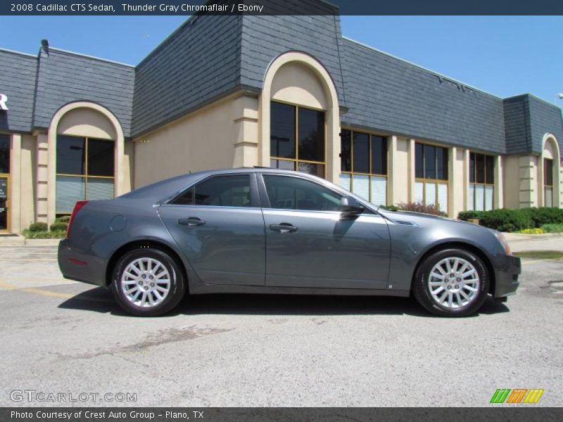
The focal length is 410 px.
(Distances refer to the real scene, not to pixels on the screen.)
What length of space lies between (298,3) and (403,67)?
6.92m

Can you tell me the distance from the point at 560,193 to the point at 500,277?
79.7 feet

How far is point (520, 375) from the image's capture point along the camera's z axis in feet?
9.64

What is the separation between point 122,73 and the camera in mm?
17328

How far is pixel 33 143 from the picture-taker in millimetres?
15570

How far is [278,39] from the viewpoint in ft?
36.1

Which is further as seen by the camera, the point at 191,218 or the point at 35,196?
the point at 35,196

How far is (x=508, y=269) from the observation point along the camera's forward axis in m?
4.40

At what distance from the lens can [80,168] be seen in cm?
1608

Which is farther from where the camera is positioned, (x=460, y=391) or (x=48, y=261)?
(x=48, y=261)

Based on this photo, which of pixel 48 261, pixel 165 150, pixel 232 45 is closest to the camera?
pixel 48 261

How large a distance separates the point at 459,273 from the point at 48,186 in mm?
15202

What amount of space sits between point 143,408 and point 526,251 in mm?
10862

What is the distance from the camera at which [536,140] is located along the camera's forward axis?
21078 millimetres

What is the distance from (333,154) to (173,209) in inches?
326

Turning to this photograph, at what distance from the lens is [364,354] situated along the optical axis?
3.32 meters

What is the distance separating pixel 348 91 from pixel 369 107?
1.35 metres

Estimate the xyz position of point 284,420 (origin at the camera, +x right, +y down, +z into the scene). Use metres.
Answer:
(0.02, 1.22, 2.36)

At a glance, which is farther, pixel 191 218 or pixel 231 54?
pixel 231 54

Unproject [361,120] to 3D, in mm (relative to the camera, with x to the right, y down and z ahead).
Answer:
(2866, -3245, 14594)

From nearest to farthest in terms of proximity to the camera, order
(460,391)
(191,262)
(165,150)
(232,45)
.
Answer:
(460,391), (191,262), (232,45), (165,150)

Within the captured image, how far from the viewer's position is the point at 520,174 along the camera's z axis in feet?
70.5

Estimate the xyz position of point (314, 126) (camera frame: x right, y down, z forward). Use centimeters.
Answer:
(98, -252, 1217)
